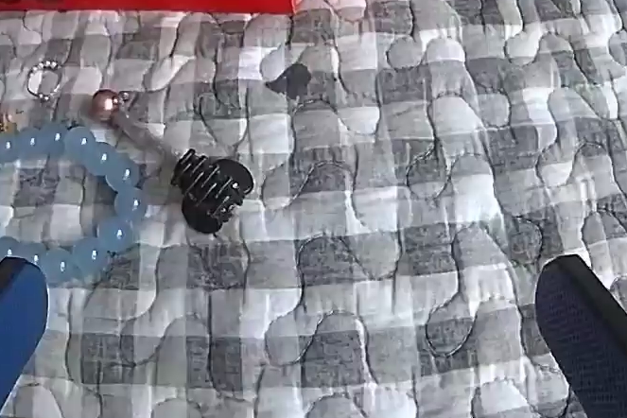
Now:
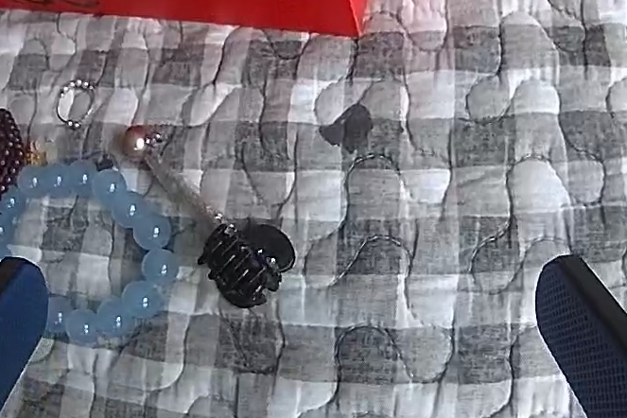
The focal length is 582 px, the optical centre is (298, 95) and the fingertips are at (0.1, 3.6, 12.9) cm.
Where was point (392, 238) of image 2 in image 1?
[336, 162]
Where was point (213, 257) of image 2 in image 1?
[182, 178]
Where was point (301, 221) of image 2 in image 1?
[255, 155]
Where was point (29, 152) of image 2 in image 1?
[1, 123]
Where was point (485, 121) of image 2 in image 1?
[404, 69]
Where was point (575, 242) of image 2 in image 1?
[492, 156]
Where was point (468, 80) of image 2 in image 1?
[387, 40]
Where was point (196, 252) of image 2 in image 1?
[163, 191]
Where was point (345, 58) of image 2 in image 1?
[283, 30]
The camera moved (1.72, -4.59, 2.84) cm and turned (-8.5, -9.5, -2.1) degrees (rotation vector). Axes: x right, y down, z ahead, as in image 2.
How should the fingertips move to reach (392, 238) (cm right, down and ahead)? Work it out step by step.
In image 1: (336, 162)
Lens distortion: small
Without the rotation = (336, 162) rotated by (8.5, 9.5, 2.1) degrees = (434, 79)
Shift in y = 79 - 238 = -159 px
Pixels from centre = 79 - 95 = -16 px
Depth = (focal length · move down - pixels from centre · move ahead) / shift = (582 · (-4.59) - (-16) · 2.84) / (-159) = (-2671.38 - (-45.44)) / (-159) = -2625.94 / (-159) = 16.5 cm
Right of the camera ≈ 2.8 cm
Down from the camera ≈ 4.2 cm
Offset = (right, down, depth) - fingertips = (2.8, 4.2, 16.5) - (0.1, 3.6, 12.9) = (2.7, 0.6, 3.6) cm
Would closing now pinch that exact spot? no
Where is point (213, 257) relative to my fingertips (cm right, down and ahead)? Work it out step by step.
In image 1: (182, 178)
Lens distortion: small
Without the rotation = (182, 178) rotated by (8.5, 9.5, 2.1) degrees = (279, 88)
Shift in y = 88 - 257 = -169 px
Pixels from centre = 88 - 95 = -7 px
Depth = (focal length · move down - pixels from centre · move ahead) / shift = (582 · (-4.59) - (-7) · 2.84) / (-169) = (-2671.38 - (-19.88)) / (-169) = -2651.5 / (-169) = 15.7 cm
Right of the camera ≈ -2.4 cm
Down from the camera ≈ 4.5 cm
Offset = (right, down, depth) - fingertips = (-2.4, 4.5, 15.7) - (0.1, 3.6, 12.9) = (-2.5, 0.9, 2.8) cm
Would closing now pinch that exact spot? no
